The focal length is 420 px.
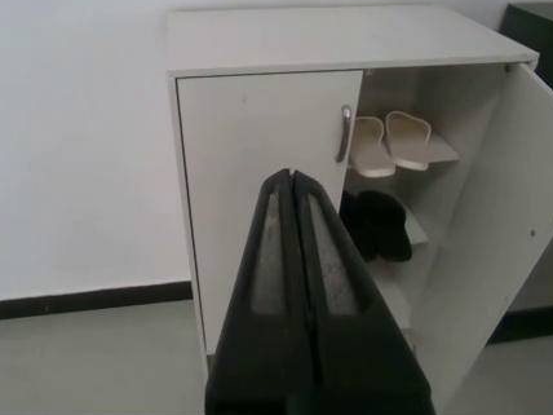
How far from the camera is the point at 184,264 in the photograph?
3.763ft

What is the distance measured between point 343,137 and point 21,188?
72.0 centimetres

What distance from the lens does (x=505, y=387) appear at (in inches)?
44.55

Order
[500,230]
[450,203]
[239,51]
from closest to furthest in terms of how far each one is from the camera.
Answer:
[239,51], [500,230], [450,203]

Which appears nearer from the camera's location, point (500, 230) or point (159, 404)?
point (500, 230)

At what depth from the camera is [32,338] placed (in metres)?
1.099

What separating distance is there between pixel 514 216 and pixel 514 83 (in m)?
0.206

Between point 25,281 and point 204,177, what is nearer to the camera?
point 204,177

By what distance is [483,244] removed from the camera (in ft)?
2.528

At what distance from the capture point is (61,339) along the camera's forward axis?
1.105 metres

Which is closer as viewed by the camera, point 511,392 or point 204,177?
point 204,177

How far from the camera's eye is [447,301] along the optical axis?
2.960 ft

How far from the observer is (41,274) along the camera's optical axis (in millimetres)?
1068

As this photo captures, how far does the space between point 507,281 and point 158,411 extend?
0.805m

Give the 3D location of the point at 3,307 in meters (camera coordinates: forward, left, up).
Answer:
(1.098, 0.737, -0.268)

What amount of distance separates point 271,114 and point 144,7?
14.14 inches

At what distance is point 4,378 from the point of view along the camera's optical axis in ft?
3.356

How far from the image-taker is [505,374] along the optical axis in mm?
1163

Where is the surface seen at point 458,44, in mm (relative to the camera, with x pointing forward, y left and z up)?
(637, -270, 243)

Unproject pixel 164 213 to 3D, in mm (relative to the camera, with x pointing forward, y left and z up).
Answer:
(1029, 277, -16)

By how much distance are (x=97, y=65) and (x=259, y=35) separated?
34.3cm

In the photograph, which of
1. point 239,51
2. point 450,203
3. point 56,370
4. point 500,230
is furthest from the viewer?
point 56,370

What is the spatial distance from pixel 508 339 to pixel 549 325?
139 mm
